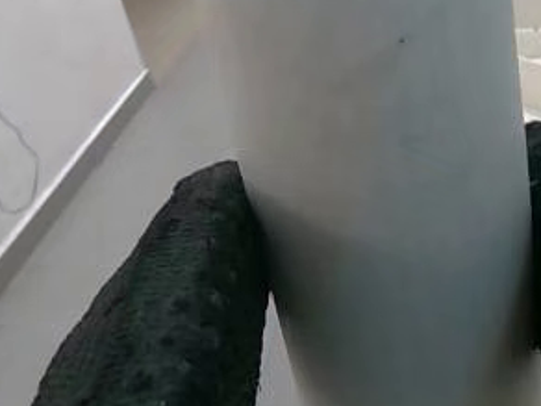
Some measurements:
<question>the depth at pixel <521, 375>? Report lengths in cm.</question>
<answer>Approximately 8.7 centimetres.</answer>
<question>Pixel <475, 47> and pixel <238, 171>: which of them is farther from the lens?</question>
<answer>Pixel <238, 171>.</answer>
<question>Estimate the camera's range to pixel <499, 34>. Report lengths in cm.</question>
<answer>Approximately 7.2 centimetres.</answer>
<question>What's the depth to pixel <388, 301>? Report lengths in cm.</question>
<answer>Approximately 8.0 centimetres.</answer>
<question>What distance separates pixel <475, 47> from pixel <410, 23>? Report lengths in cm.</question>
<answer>Approximately 0.8 centimetres.</answer>
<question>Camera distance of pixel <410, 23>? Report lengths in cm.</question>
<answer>Approximately 6.7 centimetres.</answer>
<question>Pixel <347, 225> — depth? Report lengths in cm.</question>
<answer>Approximately 7.7 centimetres.</answer>
